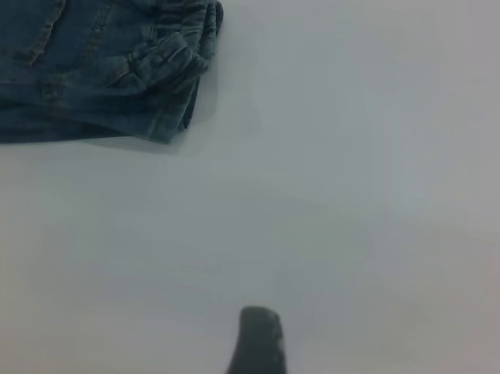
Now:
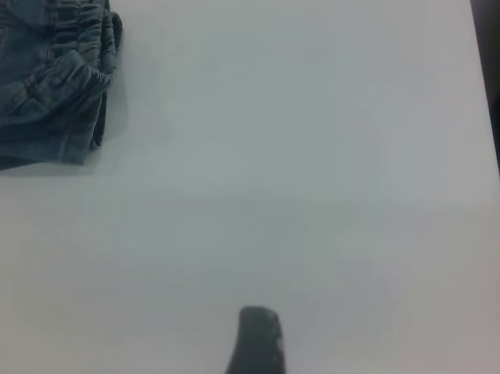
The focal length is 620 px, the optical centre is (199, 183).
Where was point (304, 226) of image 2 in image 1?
[379, 236]
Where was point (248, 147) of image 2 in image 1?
[332, 150]
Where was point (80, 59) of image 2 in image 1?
[183, 42]
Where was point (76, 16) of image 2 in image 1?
[183, 0]
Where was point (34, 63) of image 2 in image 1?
[136, 41]
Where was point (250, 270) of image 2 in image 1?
[318, 271]
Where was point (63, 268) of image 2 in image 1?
[138, 240]
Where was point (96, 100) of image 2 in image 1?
[190, 83]
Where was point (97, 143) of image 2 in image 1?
[185, 125]
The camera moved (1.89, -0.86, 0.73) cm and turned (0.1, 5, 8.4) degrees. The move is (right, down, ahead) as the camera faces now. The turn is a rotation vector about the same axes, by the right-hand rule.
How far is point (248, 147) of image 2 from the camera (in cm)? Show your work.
In image 1: (332, 150)
Lens distortion: small
Without the rotation = (332, 150) rotated by (-0.1, -5, -8.4) degrees = (270, 137)
Disparity in x = 270 - 248 = 22 px
Pixels from centre = 270 - 199 = 71 px
Depth = (focal length * move right - pixels from centre * move ahead) / disparity = (620 * 1.89 - 71 * 0.73) / 22 = (1171.8 - 51.83) / 22 = 1119.97 / 22 = 50.9 cm
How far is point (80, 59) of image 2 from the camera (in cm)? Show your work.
In image 1: (183, 42)
Lens distortion: small
Without the rotation = (183, 42) rotated by (-0.1, -5, -8.4) degrees = (108, 50)
Disparity in x = 108 - 80 = 28 px
Pixels from centre = 108 - 199 = -91 px
Depth = (focal length * move right - pixels from centre * move ahead) / disparity = (620 * 1.89 - (-91) * 0.73) / 28 = (1171.8 - (-66.43)) / 28 = 1238.23 / 28 = 44.2 cm
